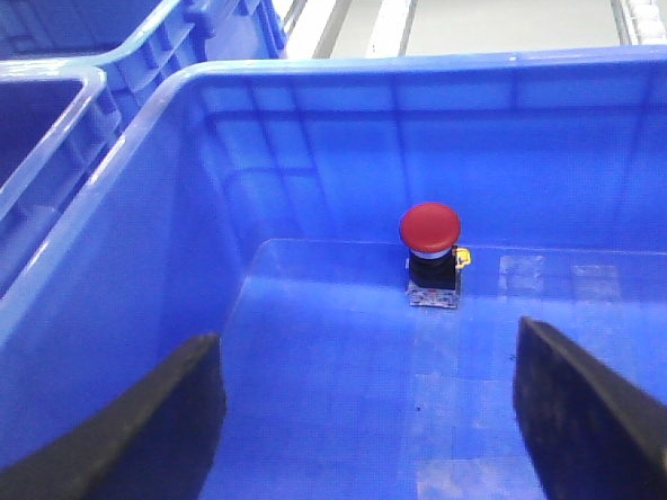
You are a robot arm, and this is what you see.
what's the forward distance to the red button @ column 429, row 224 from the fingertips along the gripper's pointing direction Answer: 20.5 cm
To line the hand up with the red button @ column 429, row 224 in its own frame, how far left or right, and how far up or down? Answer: right 4.1 cm, then down 4.7 cm
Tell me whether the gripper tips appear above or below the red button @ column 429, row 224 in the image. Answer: below
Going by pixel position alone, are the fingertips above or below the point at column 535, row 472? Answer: above
